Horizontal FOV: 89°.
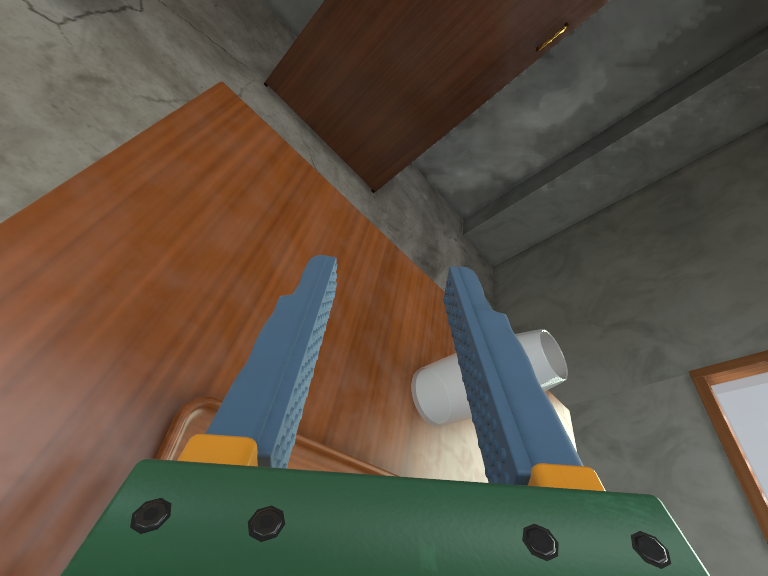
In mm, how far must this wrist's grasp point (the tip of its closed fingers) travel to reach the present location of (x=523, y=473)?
103

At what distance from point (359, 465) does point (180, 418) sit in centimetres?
17.4

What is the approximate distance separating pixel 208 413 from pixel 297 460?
90 mm

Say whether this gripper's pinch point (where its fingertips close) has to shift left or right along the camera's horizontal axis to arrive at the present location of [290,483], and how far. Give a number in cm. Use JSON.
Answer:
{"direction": "left", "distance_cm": 1.7}

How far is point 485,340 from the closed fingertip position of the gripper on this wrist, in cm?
6.2

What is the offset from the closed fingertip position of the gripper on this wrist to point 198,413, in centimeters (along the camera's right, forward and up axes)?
(-14.7, 13.6, -10.1)

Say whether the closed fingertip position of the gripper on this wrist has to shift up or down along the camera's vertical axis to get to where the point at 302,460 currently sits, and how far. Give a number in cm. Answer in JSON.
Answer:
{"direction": "down", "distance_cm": 15.8}

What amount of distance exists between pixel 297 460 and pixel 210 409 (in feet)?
0.30

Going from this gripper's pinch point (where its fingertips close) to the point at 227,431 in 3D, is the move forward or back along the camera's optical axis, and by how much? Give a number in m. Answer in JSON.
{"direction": "back", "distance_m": 0.091}

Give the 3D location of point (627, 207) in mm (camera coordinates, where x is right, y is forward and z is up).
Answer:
(1458, 2356, 482)

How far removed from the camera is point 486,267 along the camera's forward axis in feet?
9.43

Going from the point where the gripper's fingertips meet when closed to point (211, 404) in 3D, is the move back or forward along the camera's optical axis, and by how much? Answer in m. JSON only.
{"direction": "forward", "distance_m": 0.137}

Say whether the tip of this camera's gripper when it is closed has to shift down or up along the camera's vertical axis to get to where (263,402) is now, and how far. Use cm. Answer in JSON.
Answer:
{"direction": "down", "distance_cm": 2.9}

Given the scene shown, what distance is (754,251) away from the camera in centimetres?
167.1

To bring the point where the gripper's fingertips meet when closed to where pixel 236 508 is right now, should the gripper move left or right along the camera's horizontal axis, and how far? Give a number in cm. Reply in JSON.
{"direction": "left", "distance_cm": 2.3}

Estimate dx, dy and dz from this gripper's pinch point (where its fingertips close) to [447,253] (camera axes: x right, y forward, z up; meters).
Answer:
(0.401, 2.334, 0.216)

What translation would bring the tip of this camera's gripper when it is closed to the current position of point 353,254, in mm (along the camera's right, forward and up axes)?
(-46, 379, 43)

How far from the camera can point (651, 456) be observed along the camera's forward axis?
147.6 cm

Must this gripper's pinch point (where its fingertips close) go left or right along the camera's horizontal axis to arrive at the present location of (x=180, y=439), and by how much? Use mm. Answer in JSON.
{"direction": "left", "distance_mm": 152}

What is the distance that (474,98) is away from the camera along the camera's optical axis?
1724mm
